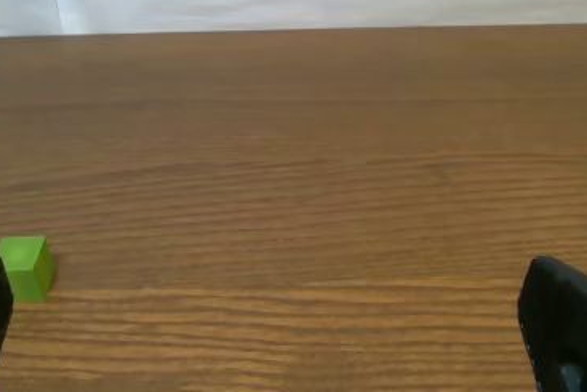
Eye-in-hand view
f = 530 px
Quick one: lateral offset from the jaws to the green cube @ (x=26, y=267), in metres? left: 0.135
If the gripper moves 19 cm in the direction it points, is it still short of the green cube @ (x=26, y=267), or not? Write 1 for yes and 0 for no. 0
